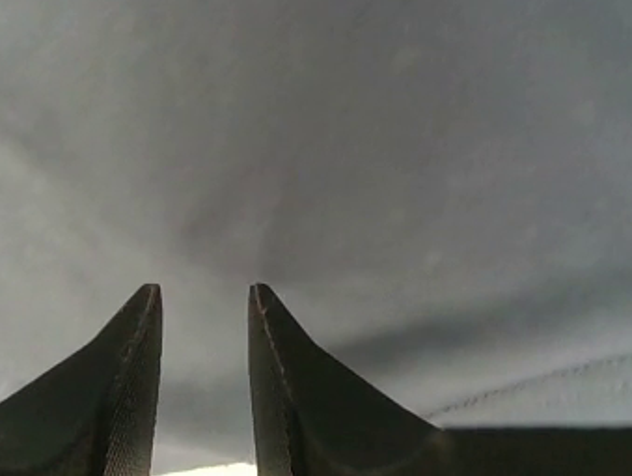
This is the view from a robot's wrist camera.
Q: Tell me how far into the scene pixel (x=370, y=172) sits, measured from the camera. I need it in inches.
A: 5.3
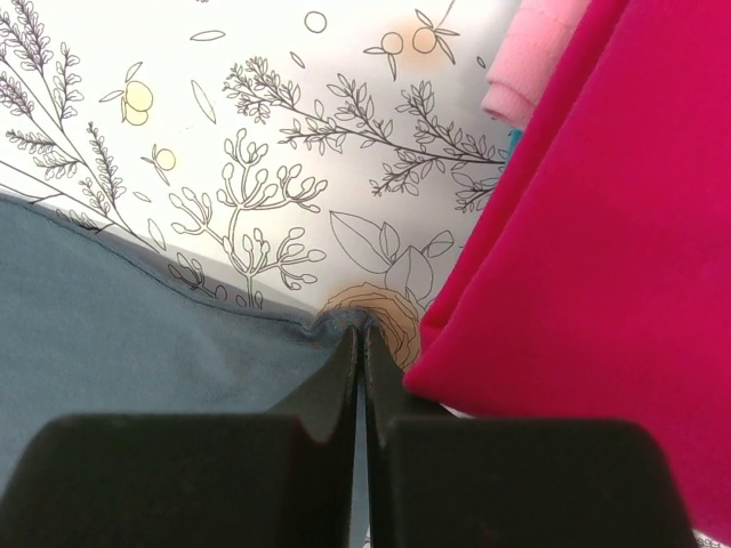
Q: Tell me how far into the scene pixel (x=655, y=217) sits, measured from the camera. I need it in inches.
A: 3.0
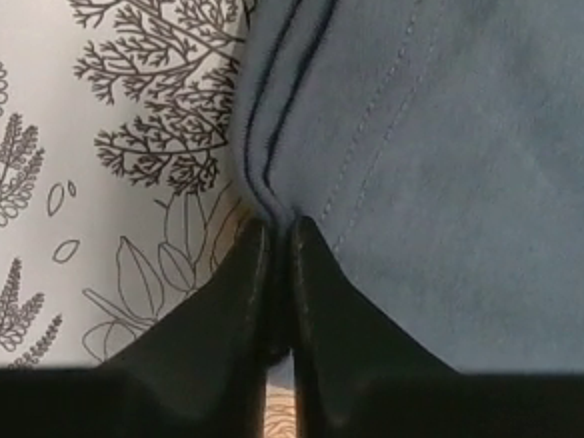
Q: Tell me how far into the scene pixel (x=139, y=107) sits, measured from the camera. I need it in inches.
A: 5.5
